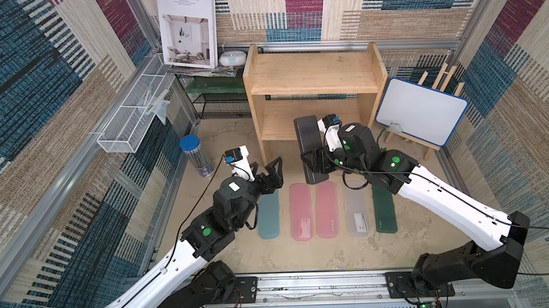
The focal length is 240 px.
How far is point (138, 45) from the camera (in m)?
0.861
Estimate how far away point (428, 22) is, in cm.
91.2
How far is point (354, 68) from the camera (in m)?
0.769
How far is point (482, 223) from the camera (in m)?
0.421
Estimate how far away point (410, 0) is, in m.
0.850
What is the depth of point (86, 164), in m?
0.604
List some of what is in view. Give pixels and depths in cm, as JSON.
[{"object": "dark green pencil case", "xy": [386, 221], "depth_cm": 86.2}, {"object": "black wire mesh rack", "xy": [207, 105], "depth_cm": 120.0}, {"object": "wooden easel", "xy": [447, 83], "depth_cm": 90.0}, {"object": "green tray on rack", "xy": [199, 85], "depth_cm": 101.0}, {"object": "clear pencil tube blue cap", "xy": [190, 144], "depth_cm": 86.6}, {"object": "white wire basket", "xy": [126, 130], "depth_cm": 72.0}]
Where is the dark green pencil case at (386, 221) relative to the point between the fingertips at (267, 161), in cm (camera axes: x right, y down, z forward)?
40.0, 23.1, 16.4
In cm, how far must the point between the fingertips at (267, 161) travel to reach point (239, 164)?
12.0
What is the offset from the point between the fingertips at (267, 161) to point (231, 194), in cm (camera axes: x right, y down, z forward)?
-4.3, 4.5, -21.0
